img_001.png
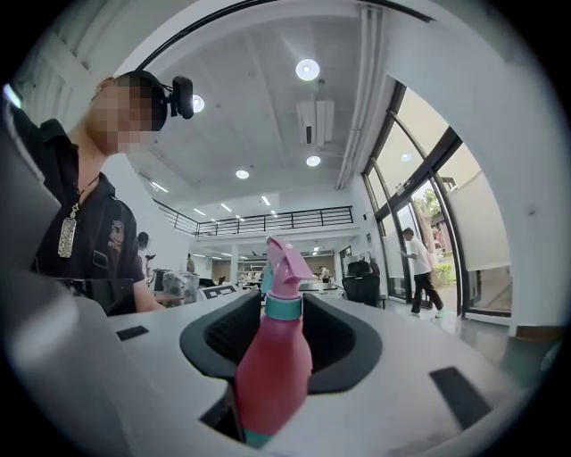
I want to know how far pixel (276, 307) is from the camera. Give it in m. 0.085 metres.
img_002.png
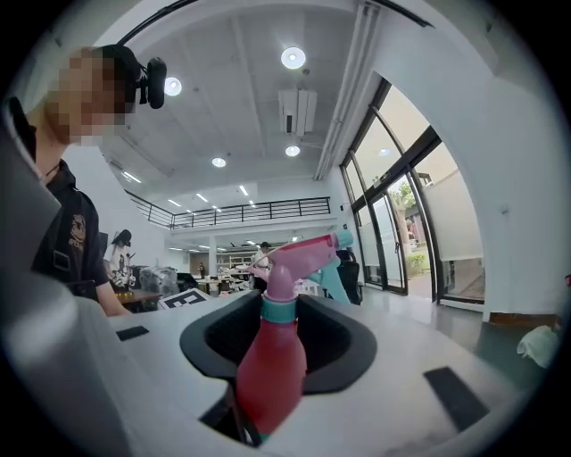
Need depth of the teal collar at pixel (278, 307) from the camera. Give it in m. 0.085 metres.
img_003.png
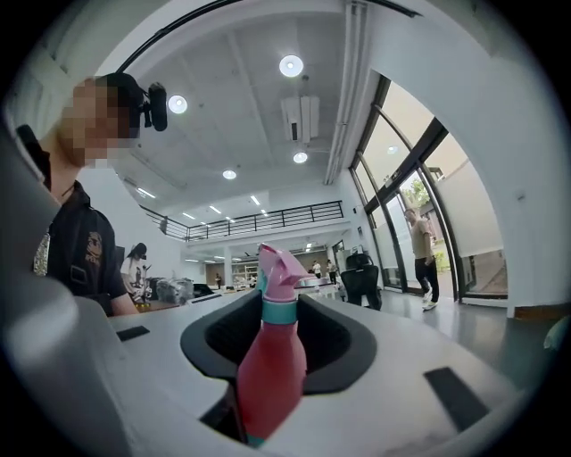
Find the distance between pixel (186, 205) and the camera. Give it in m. 5.305 metres.
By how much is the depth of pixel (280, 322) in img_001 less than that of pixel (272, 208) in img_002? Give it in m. 5.172 metres.
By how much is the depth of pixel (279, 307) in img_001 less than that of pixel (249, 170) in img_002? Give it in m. 4.852 metres.
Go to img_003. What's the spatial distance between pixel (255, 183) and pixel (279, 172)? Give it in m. 1.042 metres.
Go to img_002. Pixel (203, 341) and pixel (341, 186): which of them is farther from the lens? Pixel (341, 186).
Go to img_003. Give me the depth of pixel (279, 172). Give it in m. 5.110 metres.
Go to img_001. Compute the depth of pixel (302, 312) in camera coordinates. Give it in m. 0.088 metres.
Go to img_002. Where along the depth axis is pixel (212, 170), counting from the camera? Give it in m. 4.878 metres.
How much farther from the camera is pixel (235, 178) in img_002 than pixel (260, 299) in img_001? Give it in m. 4.800 metres.
